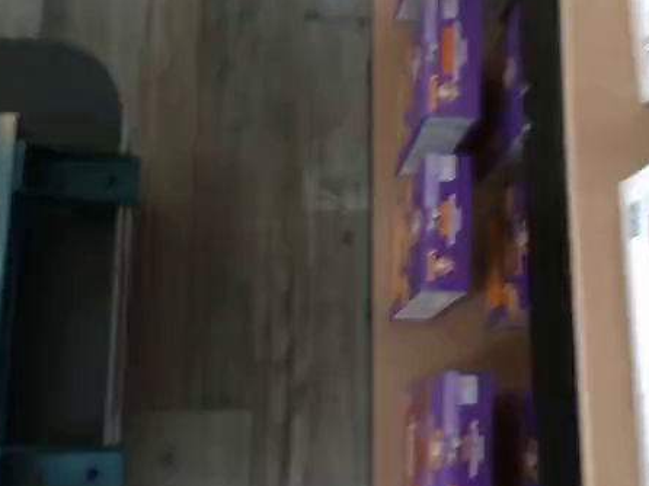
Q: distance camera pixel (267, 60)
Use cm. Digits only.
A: 116.4
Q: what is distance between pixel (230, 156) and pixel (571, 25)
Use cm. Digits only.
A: 77.1
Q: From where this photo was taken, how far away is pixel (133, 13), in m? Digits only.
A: 1.163
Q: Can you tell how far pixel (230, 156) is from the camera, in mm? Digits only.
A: 1128
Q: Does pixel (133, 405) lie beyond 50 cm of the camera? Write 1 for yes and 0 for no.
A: 1
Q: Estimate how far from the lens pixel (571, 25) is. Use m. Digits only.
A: 0.392
